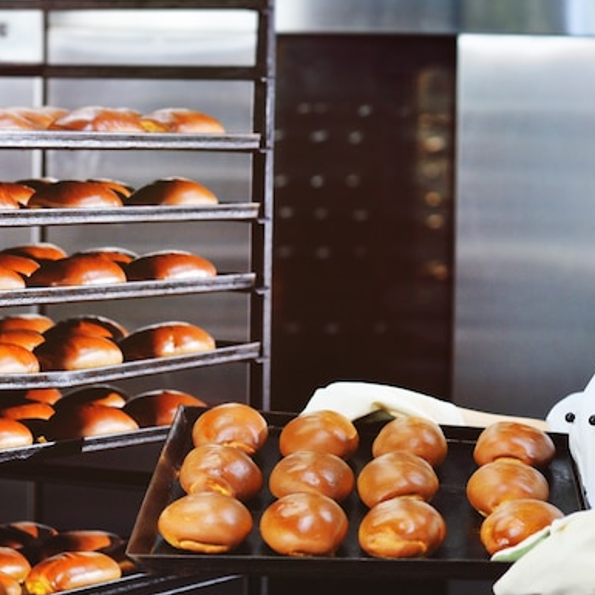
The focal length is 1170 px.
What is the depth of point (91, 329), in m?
2.572
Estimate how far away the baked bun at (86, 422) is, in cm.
247.5
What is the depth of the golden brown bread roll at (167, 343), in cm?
260.9
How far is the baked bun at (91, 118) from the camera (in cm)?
246.5
